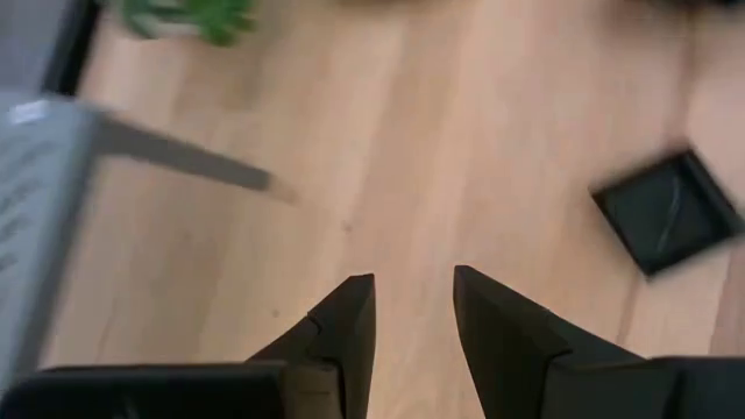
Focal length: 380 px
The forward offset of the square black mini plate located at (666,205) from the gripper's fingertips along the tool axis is 0.12 meters.
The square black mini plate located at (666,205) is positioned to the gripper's right.
